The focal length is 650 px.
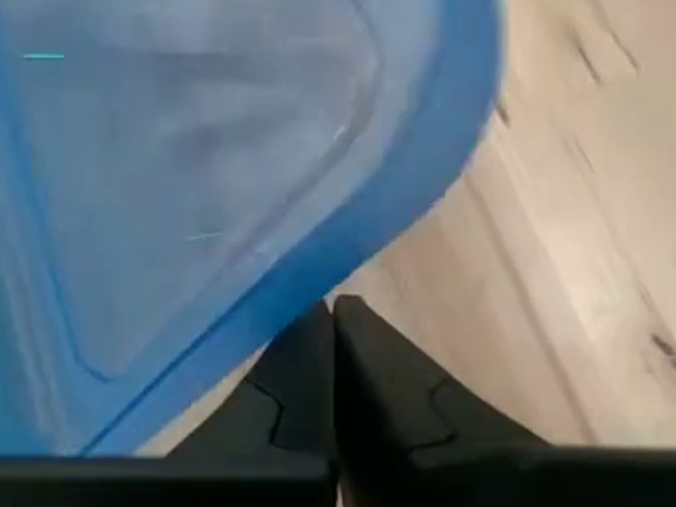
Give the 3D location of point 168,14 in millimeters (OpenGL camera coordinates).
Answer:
(-59, 83, -216)

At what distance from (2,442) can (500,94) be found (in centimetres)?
17.3

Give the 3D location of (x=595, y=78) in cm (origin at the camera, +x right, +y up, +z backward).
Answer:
(7.3, 5.1, -19.2)

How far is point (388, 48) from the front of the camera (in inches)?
7.72

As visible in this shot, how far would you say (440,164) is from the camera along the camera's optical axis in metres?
0.186

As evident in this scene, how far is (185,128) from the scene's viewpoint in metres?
0.203

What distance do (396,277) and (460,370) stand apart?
0.030 m

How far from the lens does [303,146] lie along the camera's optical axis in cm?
19.1

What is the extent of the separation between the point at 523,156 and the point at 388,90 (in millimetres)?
43

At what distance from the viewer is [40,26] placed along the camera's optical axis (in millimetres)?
223

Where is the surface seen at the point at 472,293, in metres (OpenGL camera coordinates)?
(0.036, -0.011, -0.182)

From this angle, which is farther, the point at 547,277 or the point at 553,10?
the point at 553,10

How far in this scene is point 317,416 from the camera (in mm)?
68

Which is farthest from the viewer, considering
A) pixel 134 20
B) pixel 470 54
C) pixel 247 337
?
pixel 134 20

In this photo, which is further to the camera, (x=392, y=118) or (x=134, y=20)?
(x=134, y=20)

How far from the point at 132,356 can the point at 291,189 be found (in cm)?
6.6

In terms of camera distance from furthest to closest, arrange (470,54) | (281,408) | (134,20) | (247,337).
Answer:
1. (134,20)
2. (470,54)
3. (247,337)
4. (281,408)

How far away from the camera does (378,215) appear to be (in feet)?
0.596

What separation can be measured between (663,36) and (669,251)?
64 mm

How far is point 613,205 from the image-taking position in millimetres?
182

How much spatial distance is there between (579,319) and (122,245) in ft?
0.431

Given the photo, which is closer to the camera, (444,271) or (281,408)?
(281,408)

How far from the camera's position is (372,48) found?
0.197m
